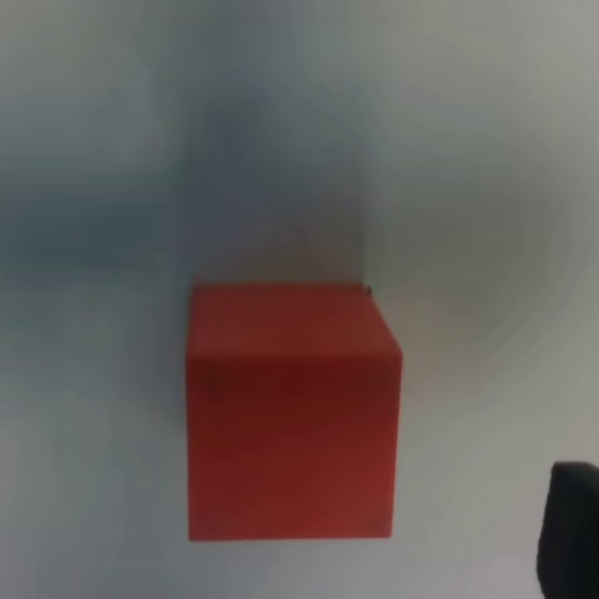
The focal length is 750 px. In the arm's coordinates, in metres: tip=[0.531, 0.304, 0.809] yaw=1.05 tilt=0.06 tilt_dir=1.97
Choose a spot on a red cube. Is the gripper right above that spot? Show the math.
Red cube: at (292, 413)
Where the gripper would land: (260, 412)
Error right in the image ≈ 0.006 m
Error up in the image ≈ 0.000 m
Image right, in the arm's axes = (cos(yaw), sin(yaw)) = (cos(1.05), sin(1.05)) = (0.498, 0.867)
Image up, in the arm's axes = (-sin(yaw), cos(yaw)) = (-0.867, 0.498)
Move = error right * image right + error up * image up = 0.006 * (0.498, 0.867) + 0.000 * (-0.867, 0.498) = (0.003, 0.005) m
Target = tip + move = (0.531, 0.304) + (0.003, 0.005) = (0.534, 0.309) m
Length of the move = sqrt(0.003^2 + 0.005^2) = 0.006 m
Lined up (within 0.02 m)? 0.006 < 0.02, so yes
